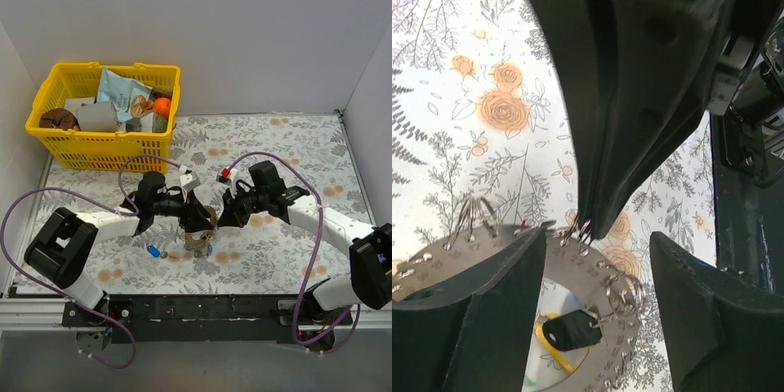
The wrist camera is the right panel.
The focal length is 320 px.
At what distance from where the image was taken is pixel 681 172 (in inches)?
13.52

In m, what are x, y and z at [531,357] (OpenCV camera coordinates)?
(-0.039, 0.112, 0.221)

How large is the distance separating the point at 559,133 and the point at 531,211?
0.273 feet

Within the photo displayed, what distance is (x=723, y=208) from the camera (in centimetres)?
34.9

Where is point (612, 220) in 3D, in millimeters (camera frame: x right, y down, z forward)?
(12, 12, 153)

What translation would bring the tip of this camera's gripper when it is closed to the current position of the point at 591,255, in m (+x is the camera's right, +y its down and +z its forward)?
(-0.002, 0.011, 0.014)

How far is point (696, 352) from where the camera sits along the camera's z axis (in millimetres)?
77

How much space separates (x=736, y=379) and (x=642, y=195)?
0.835ft

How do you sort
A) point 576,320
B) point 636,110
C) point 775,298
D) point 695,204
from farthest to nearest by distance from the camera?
point 695,204
point 576,320
point 636,110
point 775,298

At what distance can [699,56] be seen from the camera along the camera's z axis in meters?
0.074

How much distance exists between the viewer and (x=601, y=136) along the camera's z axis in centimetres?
11.6

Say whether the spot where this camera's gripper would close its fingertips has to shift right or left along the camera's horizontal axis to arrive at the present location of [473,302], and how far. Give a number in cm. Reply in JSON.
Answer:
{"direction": "left", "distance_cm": 2.9}

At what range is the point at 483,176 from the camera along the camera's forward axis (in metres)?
0.257

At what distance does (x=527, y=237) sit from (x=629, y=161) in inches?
2.00

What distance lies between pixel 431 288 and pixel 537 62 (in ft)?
0.951

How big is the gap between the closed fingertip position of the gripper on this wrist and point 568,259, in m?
0.023

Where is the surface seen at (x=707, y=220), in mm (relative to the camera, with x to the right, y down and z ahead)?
(125, 25, 331)

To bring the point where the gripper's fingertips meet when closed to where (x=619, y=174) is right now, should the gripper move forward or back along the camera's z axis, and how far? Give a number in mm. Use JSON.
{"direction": "back", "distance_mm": 25}

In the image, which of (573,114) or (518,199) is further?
(518,199)

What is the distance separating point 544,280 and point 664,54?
0.201 metres

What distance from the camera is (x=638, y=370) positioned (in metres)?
0.245

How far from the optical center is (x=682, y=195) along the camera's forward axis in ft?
1.087

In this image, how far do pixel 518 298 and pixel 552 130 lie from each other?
218mm

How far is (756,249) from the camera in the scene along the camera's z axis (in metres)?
0.344

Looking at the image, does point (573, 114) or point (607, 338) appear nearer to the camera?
point (573, 114)

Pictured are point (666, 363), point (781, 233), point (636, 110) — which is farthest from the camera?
point (781, 233)
